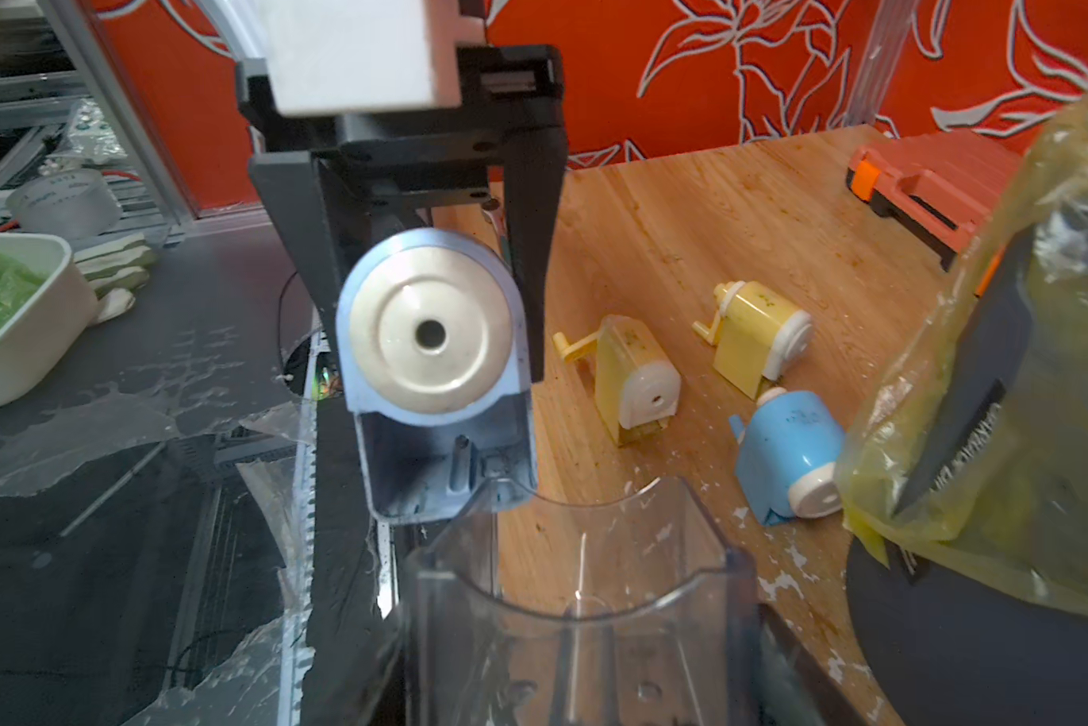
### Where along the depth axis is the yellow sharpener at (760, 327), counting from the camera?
43.4 centimeters

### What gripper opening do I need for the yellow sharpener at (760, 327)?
7.3 centimeters

